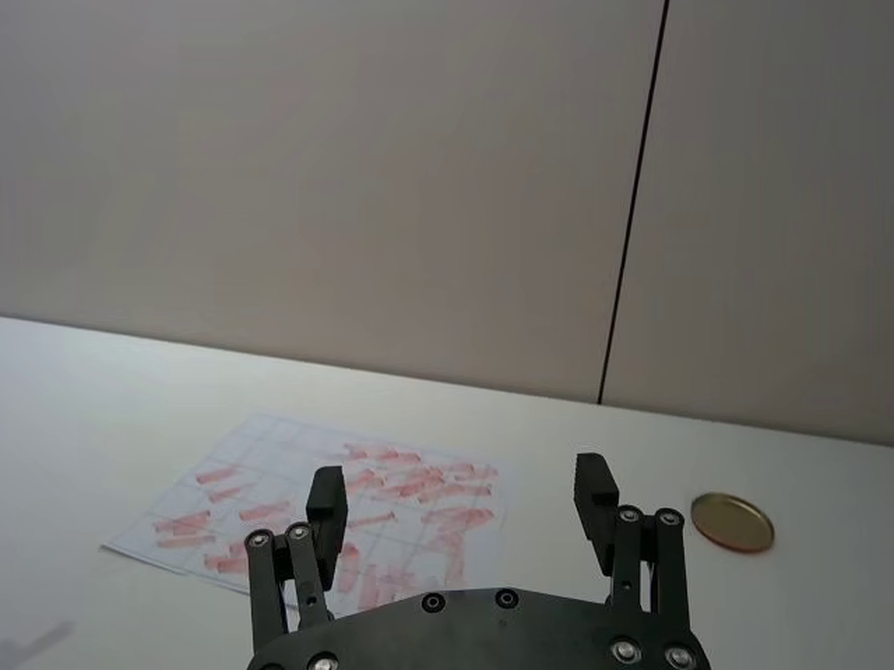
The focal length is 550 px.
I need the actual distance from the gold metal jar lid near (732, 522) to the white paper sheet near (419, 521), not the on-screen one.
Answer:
26.9 centimeters
